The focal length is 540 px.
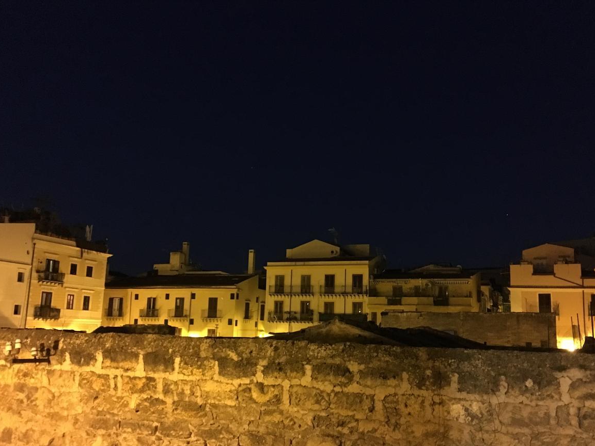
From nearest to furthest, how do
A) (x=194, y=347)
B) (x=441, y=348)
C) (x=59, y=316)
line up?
1. (x=441, y=348)
2. (x=194, y=347)
3. (x=59, y=316)

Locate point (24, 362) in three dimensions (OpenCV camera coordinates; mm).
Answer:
(-3055, 1557, 6085)

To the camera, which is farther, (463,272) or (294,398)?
(463,272)

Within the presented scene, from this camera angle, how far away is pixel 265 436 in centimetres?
484

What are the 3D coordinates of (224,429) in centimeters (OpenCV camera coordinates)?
(-68, 191, 500)

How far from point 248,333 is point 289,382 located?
41795 millimetres

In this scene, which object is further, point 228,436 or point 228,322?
point 228,322

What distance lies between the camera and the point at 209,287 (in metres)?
44.4

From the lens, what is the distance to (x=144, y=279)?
48.5 m

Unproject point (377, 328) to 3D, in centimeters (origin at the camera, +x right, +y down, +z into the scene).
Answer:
(95, 126, 639)

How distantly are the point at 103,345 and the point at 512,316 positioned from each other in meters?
21.2

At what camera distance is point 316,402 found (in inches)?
185

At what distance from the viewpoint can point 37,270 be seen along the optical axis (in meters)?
38.4

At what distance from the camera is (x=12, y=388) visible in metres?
6.15

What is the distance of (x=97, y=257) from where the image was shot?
4393 centimetres

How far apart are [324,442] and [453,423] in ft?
3.67

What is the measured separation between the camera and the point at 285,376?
190 inches

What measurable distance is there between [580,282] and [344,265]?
16.9m

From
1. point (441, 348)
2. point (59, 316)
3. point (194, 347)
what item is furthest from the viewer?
point (59, 316)

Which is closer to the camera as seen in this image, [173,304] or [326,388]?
[326,388]

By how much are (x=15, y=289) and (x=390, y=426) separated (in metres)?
37.4

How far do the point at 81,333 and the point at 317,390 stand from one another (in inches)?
113

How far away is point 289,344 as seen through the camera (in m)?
4.90
